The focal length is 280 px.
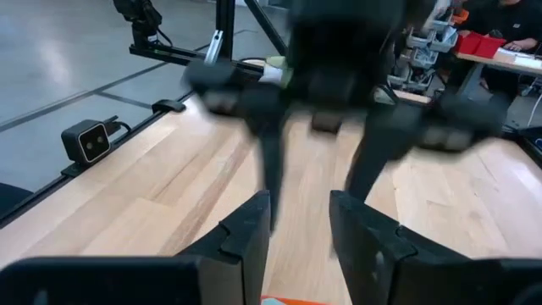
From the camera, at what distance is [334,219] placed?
0.325 ft

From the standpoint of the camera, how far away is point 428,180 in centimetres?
45.0

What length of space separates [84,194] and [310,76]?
316 mm

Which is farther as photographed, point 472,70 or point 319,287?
point 472,70

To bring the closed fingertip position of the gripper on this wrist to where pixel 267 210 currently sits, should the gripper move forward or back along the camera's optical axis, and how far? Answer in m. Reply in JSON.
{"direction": "back", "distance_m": 0.021}

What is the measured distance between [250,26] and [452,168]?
396.3cm

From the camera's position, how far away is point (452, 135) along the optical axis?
146 mm

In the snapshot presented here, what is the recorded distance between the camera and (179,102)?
547mm

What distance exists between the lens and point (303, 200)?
14.69 inches

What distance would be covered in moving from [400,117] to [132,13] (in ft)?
2.372

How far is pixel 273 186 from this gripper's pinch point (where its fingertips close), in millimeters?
53

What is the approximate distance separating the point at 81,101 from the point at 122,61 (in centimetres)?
99.0

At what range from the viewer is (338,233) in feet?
0.311

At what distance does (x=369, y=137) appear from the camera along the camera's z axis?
0.486 feet

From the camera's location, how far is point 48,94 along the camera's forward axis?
2171 millimetres

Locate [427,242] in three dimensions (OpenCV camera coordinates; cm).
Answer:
(3.7, 2.1, 6.5)

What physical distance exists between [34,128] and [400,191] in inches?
88.41

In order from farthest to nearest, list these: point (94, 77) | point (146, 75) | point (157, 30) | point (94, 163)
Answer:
point (146, 75), point (94, 77), point (157, 30), point (94, 163)

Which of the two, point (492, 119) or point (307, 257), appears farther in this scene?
point (307, 257)

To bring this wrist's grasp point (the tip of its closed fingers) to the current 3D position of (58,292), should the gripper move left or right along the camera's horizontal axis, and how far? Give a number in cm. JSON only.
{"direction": "left", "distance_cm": 3.9}

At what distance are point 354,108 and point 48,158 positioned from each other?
1.952 m

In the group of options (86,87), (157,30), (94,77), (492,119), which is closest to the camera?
(492,119)

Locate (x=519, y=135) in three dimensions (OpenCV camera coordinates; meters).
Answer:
(0.555, -0.044, 0.611)

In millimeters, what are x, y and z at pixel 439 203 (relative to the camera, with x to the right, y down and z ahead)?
(249, 73, 405)

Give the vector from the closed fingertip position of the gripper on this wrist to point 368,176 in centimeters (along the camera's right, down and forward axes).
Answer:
(4.2, -0.6, 4.2)

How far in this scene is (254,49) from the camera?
3197 millimetres
